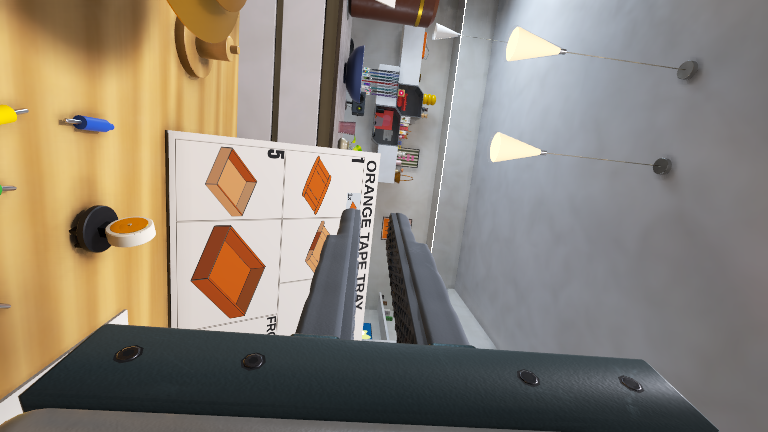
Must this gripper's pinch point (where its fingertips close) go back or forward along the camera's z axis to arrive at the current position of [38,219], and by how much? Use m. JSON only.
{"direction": "forward", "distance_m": 0.029}

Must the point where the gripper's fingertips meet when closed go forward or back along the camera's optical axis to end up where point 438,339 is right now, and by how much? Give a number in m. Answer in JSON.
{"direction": "back", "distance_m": 0.113}

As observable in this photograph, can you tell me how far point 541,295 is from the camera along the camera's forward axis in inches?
123.24

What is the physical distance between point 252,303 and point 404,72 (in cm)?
511.9

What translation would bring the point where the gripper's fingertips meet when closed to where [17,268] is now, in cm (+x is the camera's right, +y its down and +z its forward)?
(-24.6, 2.8, 1.7)

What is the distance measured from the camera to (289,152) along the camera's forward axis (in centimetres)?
46.6

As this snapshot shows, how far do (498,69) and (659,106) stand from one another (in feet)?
9.405

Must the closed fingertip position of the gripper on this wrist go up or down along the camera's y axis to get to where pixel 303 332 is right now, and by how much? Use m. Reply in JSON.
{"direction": "down", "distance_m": 0.025}

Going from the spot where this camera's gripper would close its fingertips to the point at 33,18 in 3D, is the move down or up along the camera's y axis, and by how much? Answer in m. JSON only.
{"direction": "up", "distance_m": 0.141}

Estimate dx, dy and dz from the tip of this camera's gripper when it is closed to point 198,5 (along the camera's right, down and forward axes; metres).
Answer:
(-0.130, -0.164, 0.034)

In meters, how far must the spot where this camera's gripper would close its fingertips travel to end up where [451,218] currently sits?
5.280

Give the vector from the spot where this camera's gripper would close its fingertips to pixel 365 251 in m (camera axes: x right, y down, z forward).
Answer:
(-0.026, 0.055, 0.371)

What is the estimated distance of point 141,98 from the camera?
33.7 centimetres

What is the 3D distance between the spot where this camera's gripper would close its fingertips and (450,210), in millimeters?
5249

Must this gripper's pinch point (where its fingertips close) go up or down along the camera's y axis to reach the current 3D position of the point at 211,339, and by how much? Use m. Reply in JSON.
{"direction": "down", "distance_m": 0.019}

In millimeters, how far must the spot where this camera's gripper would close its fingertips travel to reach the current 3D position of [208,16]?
218

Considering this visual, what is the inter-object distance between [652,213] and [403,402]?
8.554 ft

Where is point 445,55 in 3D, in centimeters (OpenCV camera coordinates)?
(99.8, -260.6, 531.8)

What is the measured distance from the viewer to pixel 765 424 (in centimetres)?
143.0

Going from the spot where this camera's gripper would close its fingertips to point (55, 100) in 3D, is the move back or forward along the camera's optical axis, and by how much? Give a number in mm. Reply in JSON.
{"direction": "forward", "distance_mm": 34}
